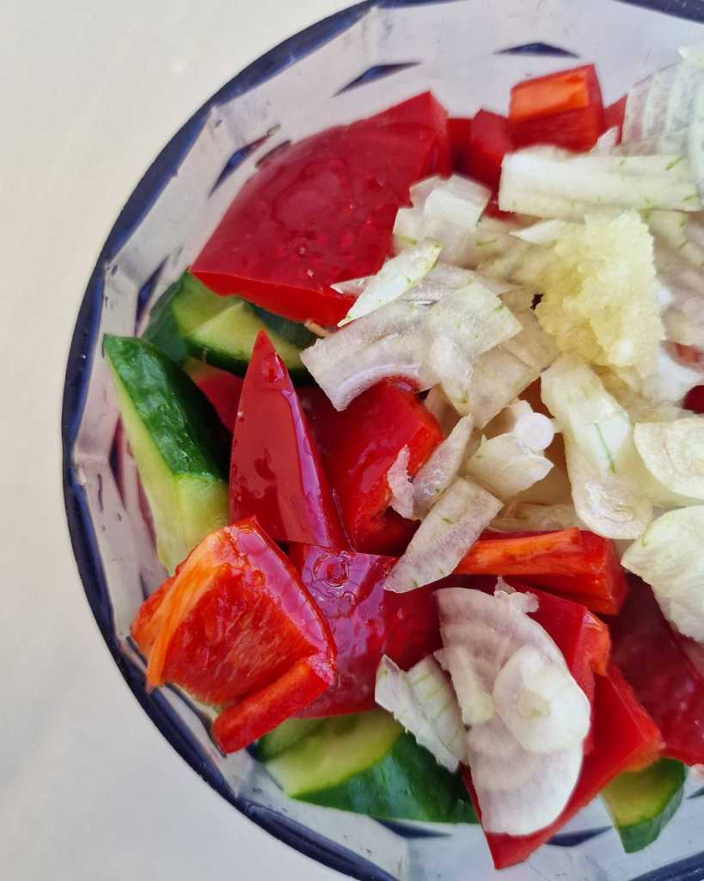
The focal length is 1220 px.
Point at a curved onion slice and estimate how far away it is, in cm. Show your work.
Position in the image: (422, 710)
Opposite edges: (381, 659), (464, 760)
Span in the image = √((464 − 381)² + (760 − 659)²) = 131 px
Real span ≈ 2.3 cm
Depth = focal length × real span / span in the image = 1220 × 2.3 / 131 = 21.4 cm
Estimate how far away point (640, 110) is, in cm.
22.5
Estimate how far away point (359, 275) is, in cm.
21.7
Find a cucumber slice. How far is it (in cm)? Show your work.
Position in the image: (171, 445)
Opposite edges: (137, 339), (198, 540)
Span in the image = √((198 − 137)² + (540 − 339)²) = 210 px
Real span ≈ 3.7 cm
Depth = focal length × real span / span in the image = 1220 × 3.7 / 210 = 21.5 cm
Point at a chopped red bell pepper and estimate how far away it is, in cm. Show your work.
Position in the image: (323, 212)
Opposite edges: (223, 294), (443, 109)
Span in the image = √((443 − 223)² + (294 − 109)²) = 287 px
Real span ≈ 5.2 cm
Depth = focal length × real span / span in the image = 1220 × 5.2 / 287 = 22.1 cm
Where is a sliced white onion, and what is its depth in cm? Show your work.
Position in the image: (443, 536)
Opposite edges: (395, 591), (484, 489)
Span in the image = √((484 − 395)² + (591 − 489)²) = 135 px
Real span ≈ 2.3 cm
Depth = focal length × real span / span in the image = 1220 × 2.3 / 135 = 20.8 cm
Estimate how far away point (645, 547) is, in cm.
20.4
